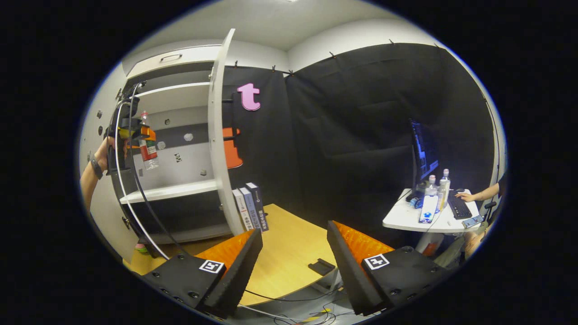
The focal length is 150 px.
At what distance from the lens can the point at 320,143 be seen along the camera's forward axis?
1124mm

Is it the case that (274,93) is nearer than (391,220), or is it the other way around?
(391,220)

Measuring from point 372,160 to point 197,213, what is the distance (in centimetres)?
119.7

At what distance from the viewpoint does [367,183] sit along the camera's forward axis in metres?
0.90

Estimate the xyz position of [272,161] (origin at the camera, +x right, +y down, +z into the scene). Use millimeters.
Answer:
(-139, -42, 1152)

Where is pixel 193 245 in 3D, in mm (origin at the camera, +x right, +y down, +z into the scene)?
(-513, 480, 524)

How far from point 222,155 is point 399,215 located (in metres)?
0.87

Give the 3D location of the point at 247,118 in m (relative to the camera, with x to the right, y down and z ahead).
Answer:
(-0.324, -0.416, 1.016)

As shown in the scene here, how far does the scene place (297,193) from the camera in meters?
1.30

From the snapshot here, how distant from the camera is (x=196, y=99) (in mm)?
548

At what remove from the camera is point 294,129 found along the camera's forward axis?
126.0 cm

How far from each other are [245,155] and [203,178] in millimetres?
397

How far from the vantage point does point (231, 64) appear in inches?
35.15

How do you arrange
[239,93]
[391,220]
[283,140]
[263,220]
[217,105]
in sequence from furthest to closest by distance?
[283,140] > [239,93] > [263,220] > [391,220] > [217,105]

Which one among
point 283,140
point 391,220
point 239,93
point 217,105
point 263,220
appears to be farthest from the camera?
point 283,140

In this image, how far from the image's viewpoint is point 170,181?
0.59 meters

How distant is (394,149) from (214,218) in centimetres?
116.3

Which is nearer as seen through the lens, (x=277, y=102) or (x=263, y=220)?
(x=263, y=220)

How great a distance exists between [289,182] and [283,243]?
68.5 cm

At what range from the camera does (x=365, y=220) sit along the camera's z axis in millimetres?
937

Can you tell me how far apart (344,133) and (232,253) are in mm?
1044

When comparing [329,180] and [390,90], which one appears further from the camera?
[329,180]

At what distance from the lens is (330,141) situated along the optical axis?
1058 mm
